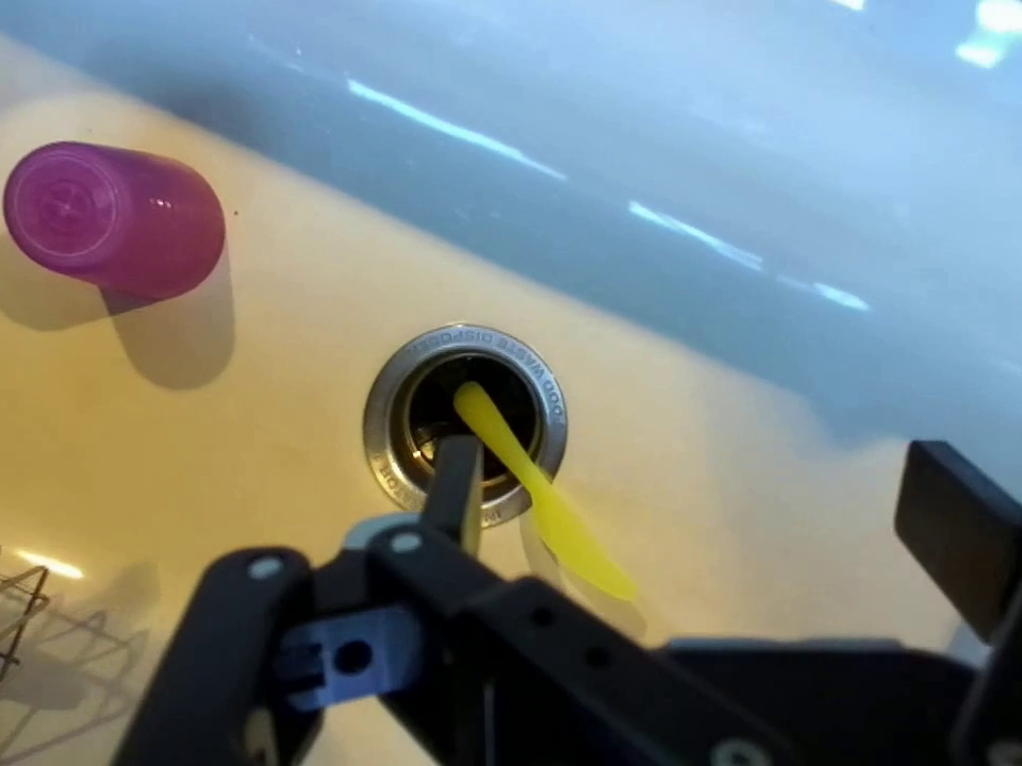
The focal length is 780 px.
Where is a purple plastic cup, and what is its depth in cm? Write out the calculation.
Location: (112, 211)
Opposite edges: (97, 285), (131, 150)
Apparent size = √((131 - 97)² + (285 - 150)²) = 139 px
Real size ≈ 6.4 cm
Distance = focal length · real size / apparent size = 780 · 6.4 / 139 = 35.9 cm
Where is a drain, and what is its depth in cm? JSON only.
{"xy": [462, 352], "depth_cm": 43.5}
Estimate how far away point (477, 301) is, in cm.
43.0
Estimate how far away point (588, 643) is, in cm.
8.7
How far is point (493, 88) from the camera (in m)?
0.416
